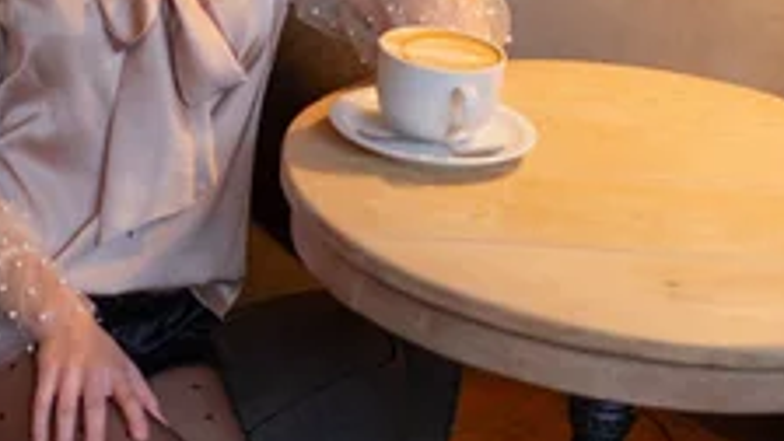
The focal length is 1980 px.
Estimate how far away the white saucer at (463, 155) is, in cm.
154.4
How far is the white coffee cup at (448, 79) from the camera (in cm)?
151.7
